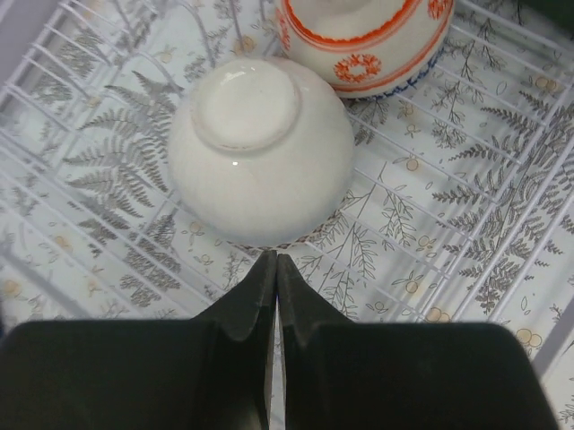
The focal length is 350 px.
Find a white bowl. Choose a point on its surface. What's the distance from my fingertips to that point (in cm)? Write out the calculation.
Where the fingertips would meet: pixel (276, 260), depth ≈ 14.9 cm
White bowl: pixel (262, 142), depth ≈ 16.8 cm
Forward = object depth - fingertip depth = 16.8 - 14.9 = 1.9 cm
Right of the fingertips ≈ -0.7 cm
Down from the fingertips ≈ -5.4 cm
Total distance = sqrt(forward^2 + right^2 + down^2) = sqrt(1.9^2 + (-0.7)^2 + (-5.4)^2) = 5.8 cm
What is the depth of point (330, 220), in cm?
26.2
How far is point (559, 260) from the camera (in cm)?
23.7
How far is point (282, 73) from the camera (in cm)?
17.3
